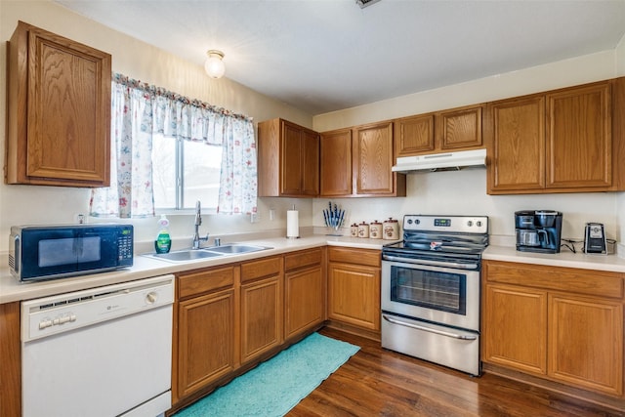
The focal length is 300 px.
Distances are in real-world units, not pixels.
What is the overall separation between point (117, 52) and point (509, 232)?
3.43 metres

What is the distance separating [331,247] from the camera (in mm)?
3049

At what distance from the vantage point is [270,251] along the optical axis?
241cm

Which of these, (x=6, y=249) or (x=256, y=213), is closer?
(x=6, y=249)

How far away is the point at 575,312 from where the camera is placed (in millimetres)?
1953

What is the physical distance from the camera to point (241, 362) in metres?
2.19

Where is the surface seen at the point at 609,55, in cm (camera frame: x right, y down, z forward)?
(233, -120, 235)

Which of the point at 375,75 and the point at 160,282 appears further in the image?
the point at 375,75

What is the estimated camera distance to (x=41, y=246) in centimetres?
137

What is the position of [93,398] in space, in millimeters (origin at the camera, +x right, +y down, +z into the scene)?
(-1044, 907, 1426)

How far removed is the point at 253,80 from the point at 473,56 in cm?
193

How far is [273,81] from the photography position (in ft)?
9.56

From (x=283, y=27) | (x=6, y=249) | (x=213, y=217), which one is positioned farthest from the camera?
(x=213, y=217)

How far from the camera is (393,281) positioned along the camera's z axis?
2.62 meters

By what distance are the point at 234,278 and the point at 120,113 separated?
1.37 metres

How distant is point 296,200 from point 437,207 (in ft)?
5.25

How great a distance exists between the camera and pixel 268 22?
78.6 inches

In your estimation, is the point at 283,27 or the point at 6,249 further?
the point at 283,27

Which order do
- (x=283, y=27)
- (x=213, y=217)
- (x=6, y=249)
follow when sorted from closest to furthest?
(x=6, y=249) < (x=283, y=27) < (x=213, y=217)

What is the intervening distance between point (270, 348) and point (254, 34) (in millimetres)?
2385

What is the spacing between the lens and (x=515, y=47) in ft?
7.50

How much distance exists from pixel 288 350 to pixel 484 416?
1499 millimetres

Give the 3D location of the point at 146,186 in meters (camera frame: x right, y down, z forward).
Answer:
(-1.19, -0.16, 2.15)
